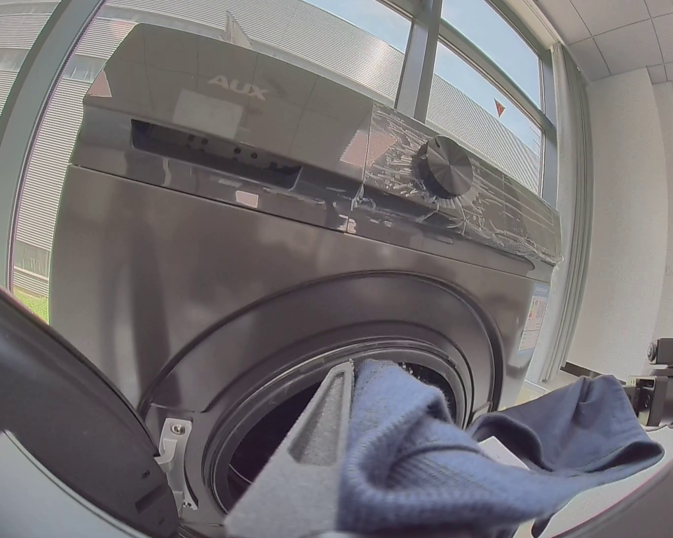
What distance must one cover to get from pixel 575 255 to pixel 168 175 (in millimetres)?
2288

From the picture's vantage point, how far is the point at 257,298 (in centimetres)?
18.2

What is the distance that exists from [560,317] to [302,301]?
2.077 m

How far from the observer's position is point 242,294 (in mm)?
177

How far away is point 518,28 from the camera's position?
1187 mm

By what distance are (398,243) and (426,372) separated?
15.3cm

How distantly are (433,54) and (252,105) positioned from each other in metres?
1.252

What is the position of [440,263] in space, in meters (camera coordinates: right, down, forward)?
(0.098, -0.004, 0.231)

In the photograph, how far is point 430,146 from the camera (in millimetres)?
196

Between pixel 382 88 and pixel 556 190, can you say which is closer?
pixel 382 88

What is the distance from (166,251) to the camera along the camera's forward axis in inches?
6.04

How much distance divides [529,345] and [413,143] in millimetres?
357

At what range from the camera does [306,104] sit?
0.535ft

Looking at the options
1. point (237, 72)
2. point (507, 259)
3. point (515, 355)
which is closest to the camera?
point (237, 72)

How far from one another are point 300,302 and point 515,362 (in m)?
0.338

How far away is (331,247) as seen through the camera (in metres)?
0.191

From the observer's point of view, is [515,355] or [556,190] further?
[556,190]

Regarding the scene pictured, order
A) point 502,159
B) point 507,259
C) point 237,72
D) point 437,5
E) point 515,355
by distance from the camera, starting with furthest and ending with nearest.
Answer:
point 502,159
point 437,5
point 515,355
point 507,259
point 237,72

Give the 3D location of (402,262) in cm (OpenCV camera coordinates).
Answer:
(5.6, -0.5, 21.6)

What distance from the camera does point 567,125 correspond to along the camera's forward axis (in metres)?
1.296

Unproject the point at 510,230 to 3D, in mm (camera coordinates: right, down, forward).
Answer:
(201, -39, 256)

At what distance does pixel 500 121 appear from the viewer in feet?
4.223

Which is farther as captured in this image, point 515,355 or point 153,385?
point 515,355
